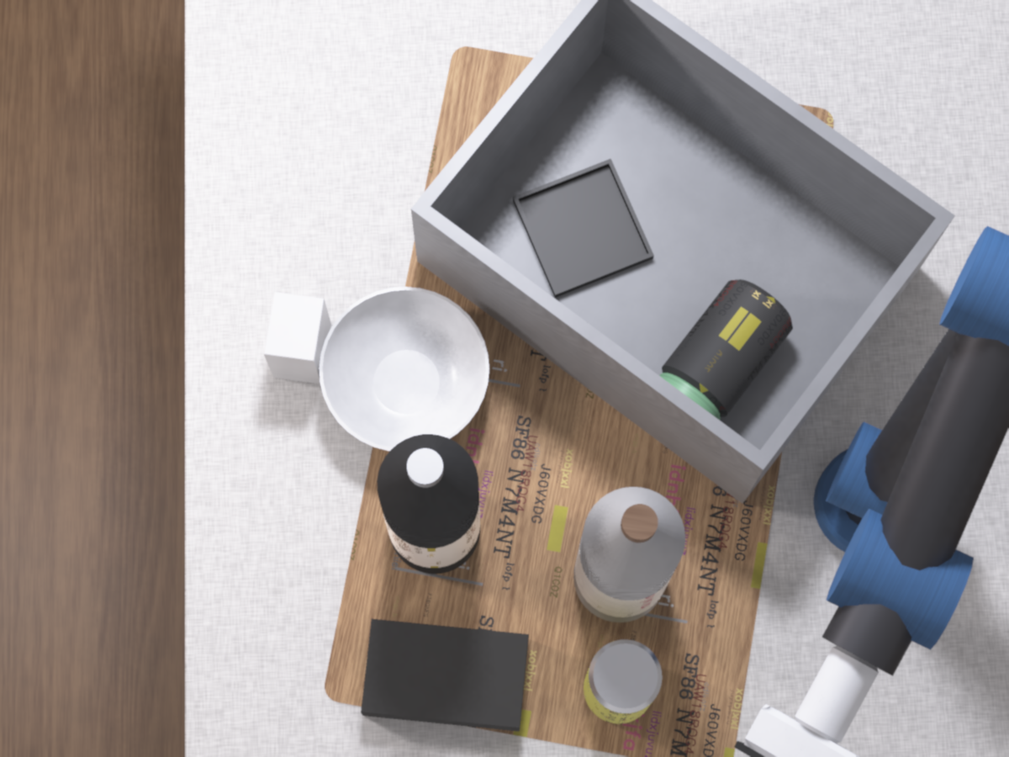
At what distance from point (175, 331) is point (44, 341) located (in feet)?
0.551

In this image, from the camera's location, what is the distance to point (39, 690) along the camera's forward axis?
272.7 centimetres

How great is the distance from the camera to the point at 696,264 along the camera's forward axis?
7.188 feet

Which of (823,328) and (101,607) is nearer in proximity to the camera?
(823,328)

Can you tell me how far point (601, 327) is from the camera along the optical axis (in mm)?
2175

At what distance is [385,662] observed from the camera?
6.774ft

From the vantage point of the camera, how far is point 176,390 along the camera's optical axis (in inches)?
110.87

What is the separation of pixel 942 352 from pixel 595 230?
534mm

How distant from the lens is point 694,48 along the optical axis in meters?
2.070

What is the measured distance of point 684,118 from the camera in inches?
87.66

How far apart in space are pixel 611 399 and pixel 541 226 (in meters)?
0.194

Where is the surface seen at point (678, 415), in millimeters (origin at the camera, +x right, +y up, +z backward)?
(159, -33, -2009)

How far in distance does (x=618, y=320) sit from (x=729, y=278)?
118mm

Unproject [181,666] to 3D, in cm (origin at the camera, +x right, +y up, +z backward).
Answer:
(-40.0, -35.6, -273.5)

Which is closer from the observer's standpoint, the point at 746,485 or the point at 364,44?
the point at 746,485

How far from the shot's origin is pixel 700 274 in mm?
2188
